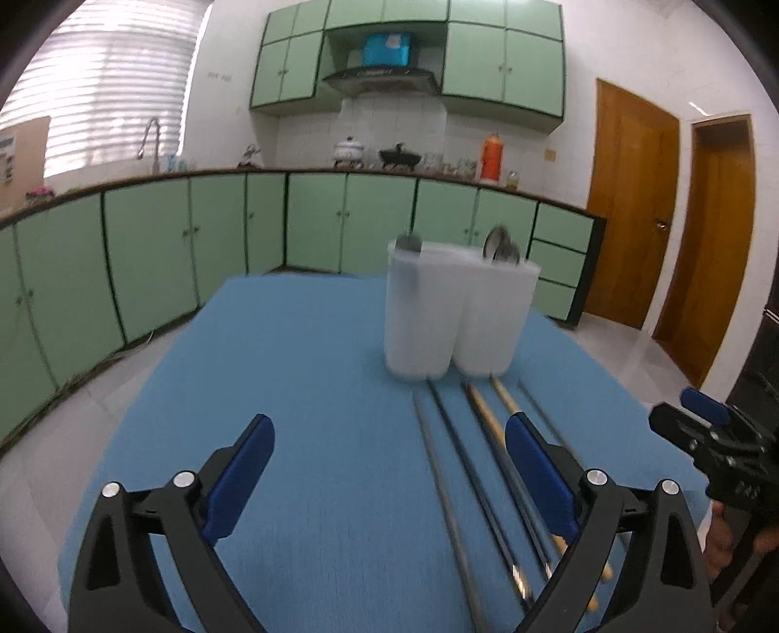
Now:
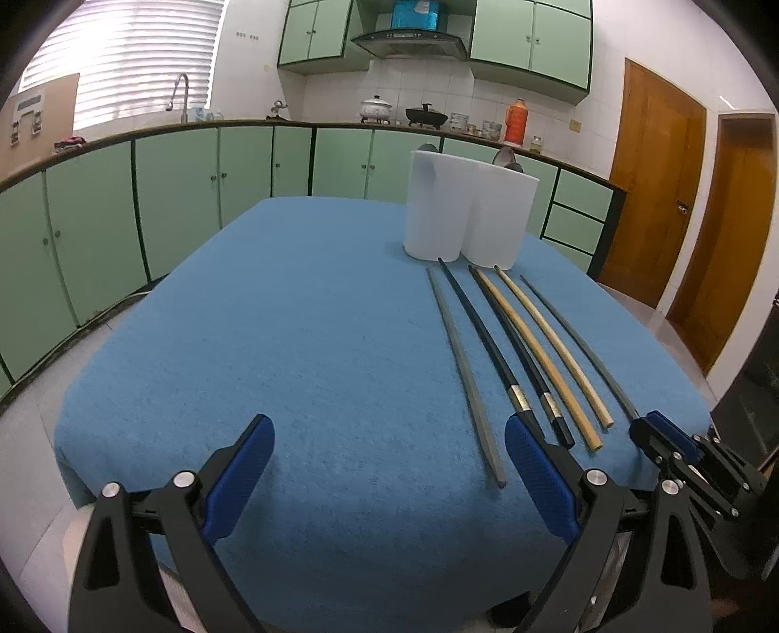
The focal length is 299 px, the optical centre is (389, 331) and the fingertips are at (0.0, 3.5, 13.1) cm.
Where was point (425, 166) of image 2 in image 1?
[408, 272]
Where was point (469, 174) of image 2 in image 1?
[457, 279]
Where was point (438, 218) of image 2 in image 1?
[423, 334]
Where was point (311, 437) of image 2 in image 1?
out of view
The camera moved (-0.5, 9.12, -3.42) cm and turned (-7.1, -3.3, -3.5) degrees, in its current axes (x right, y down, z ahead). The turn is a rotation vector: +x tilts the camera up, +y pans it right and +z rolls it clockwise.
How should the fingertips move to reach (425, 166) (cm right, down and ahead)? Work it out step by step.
In image 1: (408, 272)
Lens distortion: too large to triangulate
Depth by eye ~ 27.1 cm
Right of the camera ~ 3.7 cm
Down from the camera ~ -16.9 cm
Offset = (right, down, depth) - fingertips = (3.7, -16.9, 27.1) - (0.0, 3.5, 13.1) = (3.7, -20.4, 14.0) cm
Would closing now pinch that exact spot? no
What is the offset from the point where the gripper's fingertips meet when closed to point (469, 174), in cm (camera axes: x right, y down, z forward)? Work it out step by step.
In image 1: (457, 279)
Lens distortion: too large to triangulate
Depth by eye ~ 27.6 cm
Right of the camera ~ 8.5 cm
Down from the camera ~ -16.5 cm
Offset = (right, down, depth) - fingertips = (8.5, -16.5, 27.6) - (0.0, 3.5, 13.1) = (8.5, -20.0, 14.5) cm
Would closing now pinch that exact spot? no
